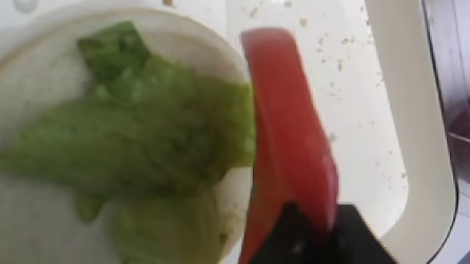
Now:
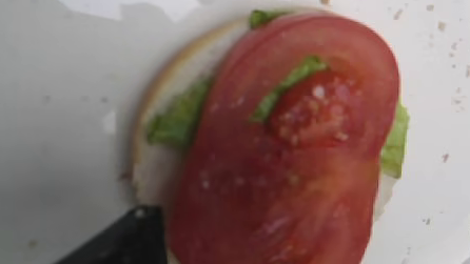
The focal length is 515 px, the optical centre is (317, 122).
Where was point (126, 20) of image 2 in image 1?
out of view
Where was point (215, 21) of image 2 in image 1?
[40, 28]
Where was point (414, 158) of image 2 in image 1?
hidden
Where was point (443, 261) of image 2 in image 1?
hidden
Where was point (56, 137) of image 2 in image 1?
out of view
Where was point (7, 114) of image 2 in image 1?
out of view
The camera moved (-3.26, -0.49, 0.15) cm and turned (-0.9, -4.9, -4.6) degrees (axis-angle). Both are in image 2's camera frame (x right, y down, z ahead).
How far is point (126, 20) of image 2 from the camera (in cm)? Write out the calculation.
Same point in image 1: out of view, so can't triangulate
Depth by eye ≈ 13.6 cm
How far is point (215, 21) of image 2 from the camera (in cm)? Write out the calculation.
Same point in image 1: (40, 28)
Lens distortion: small
Without the rotation = (40, 28) rotated by (0.9, 4.9, 4.6) degrees = (102, 4)
Disparity in x = 102 − 215 = -113 px
Pixels from centre = 102 − 317 = -215 px
Depth = (focal length × move right − pixels from centre × move ahead) / disparity = (515 × (-3.26) − (-215) × 0.15) / (-113) = (-1678.9 − (-32.25)) / (-113) = -1646.65 / (-113) = 14.6 cm
